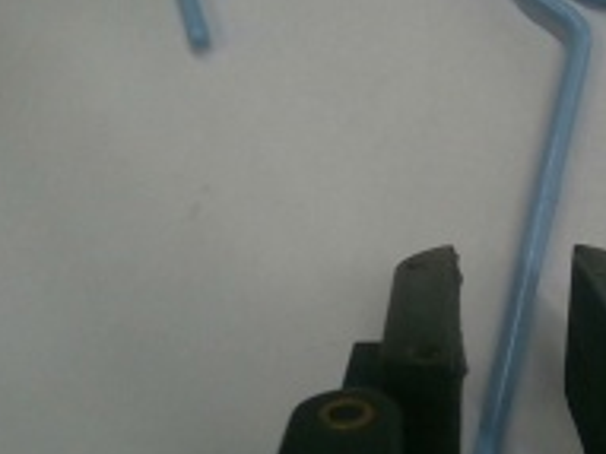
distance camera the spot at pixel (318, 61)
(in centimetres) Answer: ~14.8cm
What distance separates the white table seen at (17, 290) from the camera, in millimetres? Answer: ~146mm
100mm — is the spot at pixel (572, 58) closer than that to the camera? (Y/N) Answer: N
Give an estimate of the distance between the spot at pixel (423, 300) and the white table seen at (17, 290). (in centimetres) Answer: ~9.3cm
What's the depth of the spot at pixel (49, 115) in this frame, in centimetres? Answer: ~15.9cm
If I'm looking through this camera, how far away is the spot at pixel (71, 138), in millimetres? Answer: ~156mm
